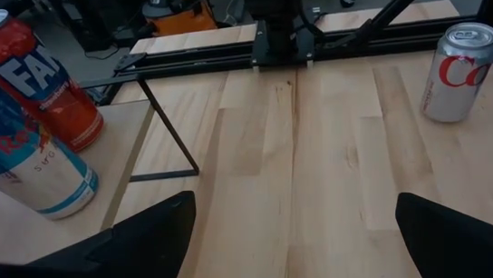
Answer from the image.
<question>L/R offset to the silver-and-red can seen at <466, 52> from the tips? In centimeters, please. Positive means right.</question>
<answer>21.7</answer>
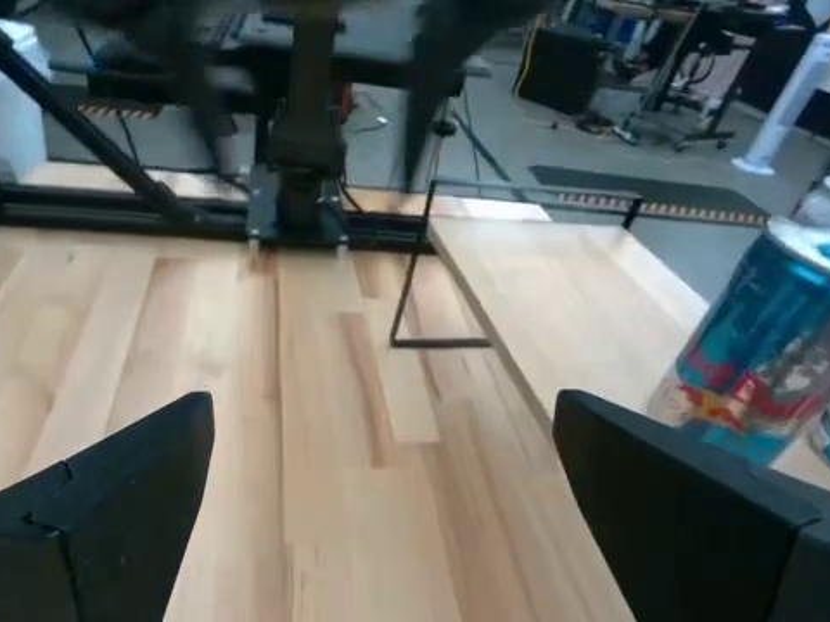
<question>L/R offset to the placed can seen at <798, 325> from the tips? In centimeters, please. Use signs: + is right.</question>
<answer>15.4</answer>
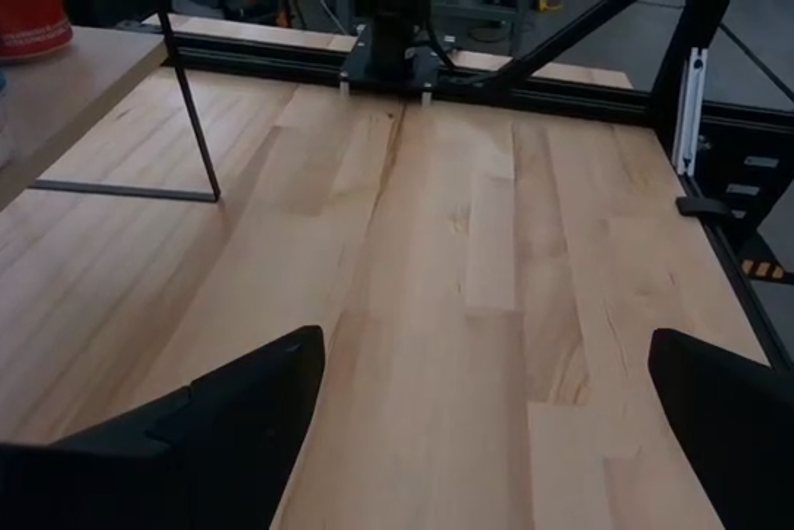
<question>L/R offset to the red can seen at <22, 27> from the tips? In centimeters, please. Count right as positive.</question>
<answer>-25.6</answer>
